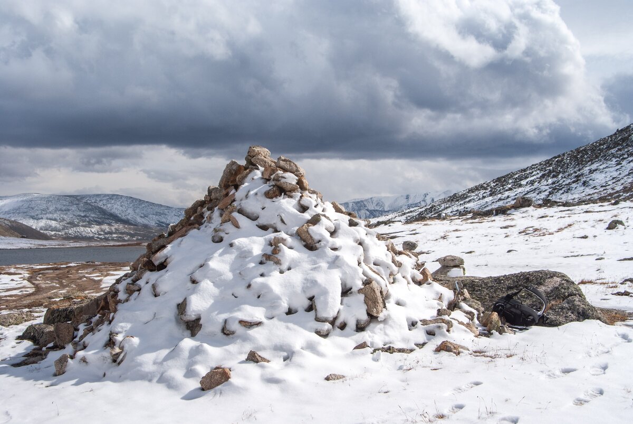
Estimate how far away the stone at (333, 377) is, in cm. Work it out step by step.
Edges: (324, 378), (345, 376)
Real size ≈ 36.6 cm
Size in the image = √((345 − 324)² + (378 − 376)²) = 21 px
Focal length ≈ 400 px
Depth = focal length × real size ÷ size in the image = 400 × 36.6 ÷ 21 = 697.1 cm
